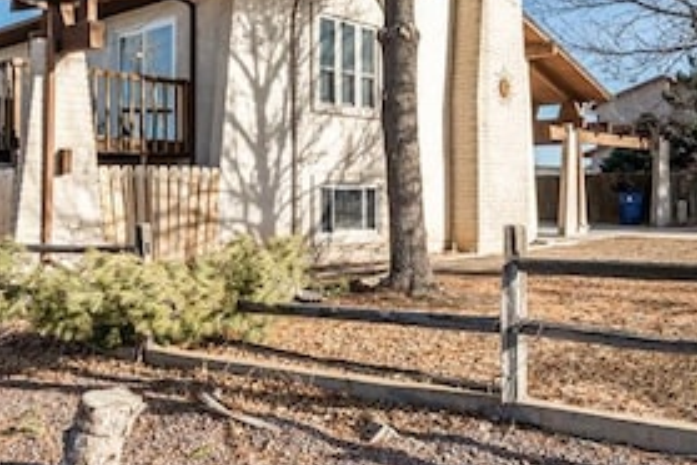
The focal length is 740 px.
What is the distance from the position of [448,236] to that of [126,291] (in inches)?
382

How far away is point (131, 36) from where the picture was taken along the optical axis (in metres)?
13.0

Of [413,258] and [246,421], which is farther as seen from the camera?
[413,258]

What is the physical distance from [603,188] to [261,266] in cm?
2558

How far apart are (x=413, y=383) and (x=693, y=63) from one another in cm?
551

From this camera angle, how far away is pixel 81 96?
945 centimetres

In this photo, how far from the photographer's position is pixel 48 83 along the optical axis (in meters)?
9.07

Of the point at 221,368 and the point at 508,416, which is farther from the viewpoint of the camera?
the point at 221,368

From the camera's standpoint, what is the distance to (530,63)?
18.3 meters

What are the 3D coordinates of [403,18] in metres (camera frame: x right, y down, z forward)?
(0.66, -2.67, 9.05)

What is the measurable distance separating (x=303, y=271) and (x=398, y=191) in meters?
2.82

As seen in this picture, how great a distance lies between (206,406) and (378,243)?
8732 millimetres

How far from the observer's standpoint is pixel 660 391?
544 cm

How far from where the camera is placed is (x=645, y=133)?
81.4ft

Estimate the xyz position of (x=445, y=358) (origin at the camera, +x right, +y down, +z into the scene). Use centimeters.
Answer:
(79, 103, 631)

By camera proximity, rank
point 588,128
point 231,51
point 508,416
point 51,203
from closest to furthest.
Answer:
point 508,416
point 51,203
point 231,51
point 588,128

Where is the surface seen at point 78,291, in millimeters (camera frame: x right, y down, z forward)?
(-2166, 457, 5812)

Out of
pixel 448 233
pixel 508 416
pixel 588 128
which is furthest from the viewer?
pixel 588 128

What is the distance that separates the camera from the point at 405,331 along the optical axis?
7.54 metres

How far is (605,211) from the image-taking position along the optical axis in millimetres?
29486

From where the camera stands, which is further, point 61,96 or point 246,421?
point 61,96

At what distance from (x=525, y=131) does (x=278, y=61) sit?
6.62 meters

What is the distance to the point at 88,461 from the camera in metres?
3.80
